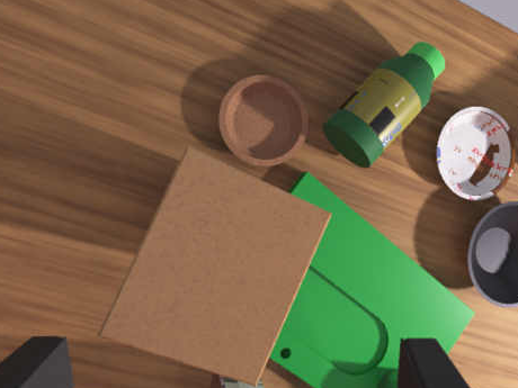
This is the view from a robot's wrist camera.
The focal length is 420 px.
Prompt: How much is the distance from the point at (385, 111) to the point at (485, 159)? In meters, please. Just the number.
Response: 0.132

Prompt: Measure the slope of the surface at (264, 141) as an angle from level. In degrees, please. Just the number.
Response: 0

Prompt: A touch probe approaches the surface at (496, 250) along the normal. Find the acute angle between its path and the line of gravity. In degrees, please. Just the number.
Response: 0

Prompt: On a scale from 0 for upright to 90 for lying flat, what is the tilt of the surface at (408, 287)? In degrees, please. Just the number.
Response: 90

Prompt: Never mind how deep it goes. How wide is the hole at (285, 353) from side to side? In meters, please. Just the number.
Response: 0.009

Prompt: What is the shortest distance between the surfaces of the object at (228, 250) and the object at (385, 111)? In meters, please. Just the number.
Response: 0.072

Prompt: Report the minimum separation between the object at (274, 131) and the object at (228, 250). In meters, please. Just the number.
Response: 0.018

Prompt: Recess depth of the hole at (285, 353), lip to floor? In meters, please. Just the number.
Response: 0.008

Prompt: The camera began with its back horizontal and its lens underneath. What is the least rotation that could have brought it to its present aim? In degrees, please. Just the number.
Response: 11

